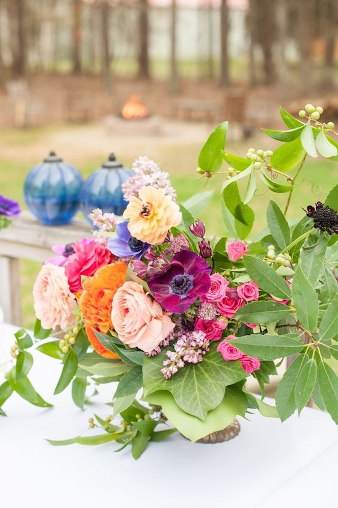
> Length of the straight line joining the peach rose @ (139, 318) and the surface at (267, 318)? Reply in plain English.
15 cm
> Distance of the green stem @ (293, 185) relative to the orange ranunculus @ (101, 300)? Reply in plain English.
Close to 27 cm.
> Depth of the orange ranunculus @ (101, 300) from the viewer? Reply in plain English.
Somewhere near 131 cm.
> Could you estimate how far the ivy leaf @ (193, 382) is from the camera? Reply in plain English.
I'd estimate 128 cm.
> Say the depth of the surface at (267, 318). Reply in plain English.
Roughly 124 cm.
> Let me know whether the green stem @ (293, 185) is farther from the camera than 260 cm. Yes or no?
No
